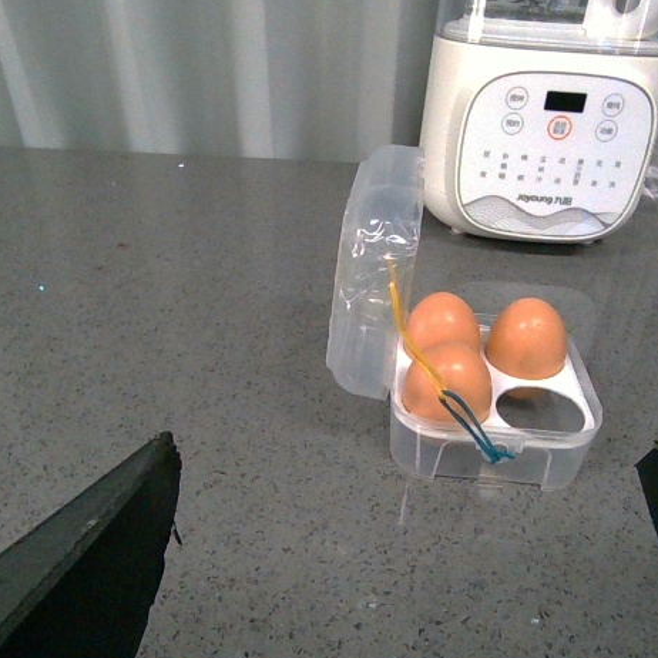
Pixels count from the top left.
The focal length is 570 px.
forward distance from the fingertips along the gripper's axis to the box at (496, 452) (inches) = 4
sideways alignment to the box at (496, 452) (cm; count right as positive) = 5
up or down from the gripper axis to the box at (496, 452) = down
